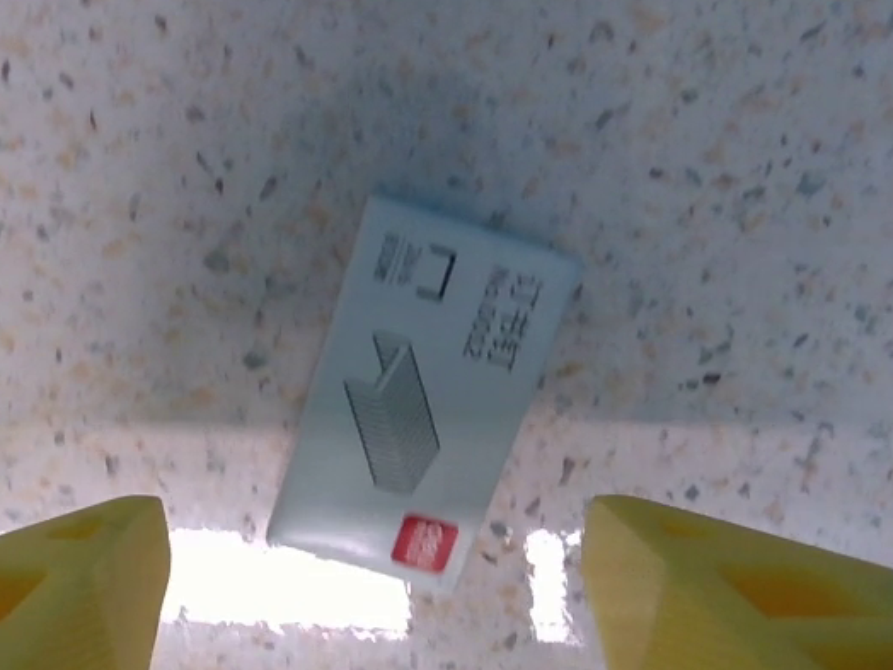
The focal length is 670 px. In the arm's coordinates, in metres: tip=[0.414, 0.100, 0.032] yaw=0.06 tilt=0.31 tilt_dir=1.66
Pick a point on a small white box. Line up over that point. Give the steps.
Small white box: pixel (452, 307)
Where the gripper would land: (375, 513)
Offset right in the image ≈ 0.011 m
Offset up in the image ≈ 0.031 m
Image right, in the arm's axes = (cos(yaw), sin(yaw)) = (cos(0.06), sin(0.06)) = (0.998, 0.060)
Image up, in the arm's axes = (-sin(yaw), cos(yaw)) = (-0.060, 0.998)
Move = offset right · image right + offset up · image up = 0.011 · (0.998, 0.060) + 0.031 · (-0.060, 0.998) = (0.009, 0.032) m
Target = tip + move = (0.414, 0.100) + (0.009, 0.032) = (0.423, 0.132) m
Distance to move = √(0.009² + 0.032²) = 0.033 m
Lined up already (within 0.02 m)? 0.033 ≥ 0.02, so no
